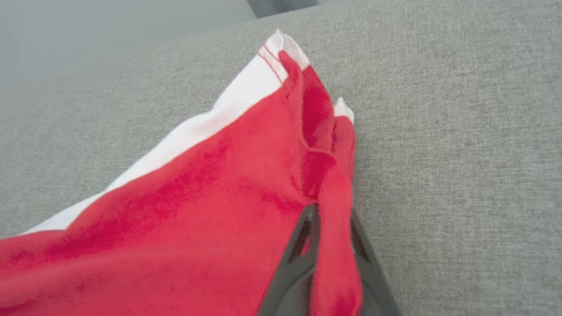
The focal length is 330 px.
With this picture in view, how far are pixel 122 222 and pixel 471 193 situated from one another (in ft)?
0.502

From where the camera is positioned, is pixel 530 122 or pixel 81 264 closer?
pixel 530 122

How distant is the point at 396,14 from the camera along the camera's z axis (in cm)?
20.0

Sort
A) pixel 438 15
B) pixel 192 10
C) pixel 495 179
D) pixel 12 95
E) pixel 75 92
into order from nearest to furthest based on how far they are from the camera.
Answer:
pixel 495 179, pixel 438 15, pixel 75 92, pixel 12 95, pixel 192 10

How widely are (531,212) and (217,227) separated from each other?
0.122 metres

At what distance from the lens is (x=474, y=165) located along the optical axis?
127mm

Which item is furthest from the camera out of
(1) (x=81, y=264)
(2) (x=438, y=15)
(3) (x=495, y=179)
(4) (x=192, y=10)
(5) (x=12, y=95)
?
(4) (x=192, y=10)

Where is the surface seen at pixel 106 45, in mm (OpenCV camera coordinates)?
(-356, -230, 738)

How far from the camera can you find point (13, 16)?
715mm

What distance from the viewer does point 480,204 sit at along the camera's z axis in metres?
0.118

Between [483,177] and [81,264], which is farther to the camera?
[81,264]

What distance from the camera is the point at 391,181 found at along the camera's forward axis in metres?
0.137

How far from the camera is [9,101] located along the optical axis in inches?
13.37

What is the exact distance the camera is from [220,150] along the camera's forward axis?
159mm

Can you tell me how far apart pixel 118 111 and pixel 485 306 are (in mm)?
247

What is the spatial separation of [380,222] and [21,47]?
947mm

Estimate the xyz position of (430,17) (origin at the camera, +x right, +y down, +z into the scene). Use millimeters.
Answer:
(85, -79, 186)

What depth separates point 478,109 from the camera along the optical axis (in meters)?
0.140

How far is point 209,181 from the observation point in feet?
0.509

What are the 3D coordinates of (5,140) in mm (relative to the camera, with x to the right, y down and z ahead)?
(-228, -14, 296)

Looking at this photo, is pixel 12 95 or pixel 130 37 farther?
pixel 130 37

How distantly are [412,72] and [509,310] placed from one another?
11.6cm

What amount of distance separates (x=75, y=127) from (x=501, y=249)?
0.278m
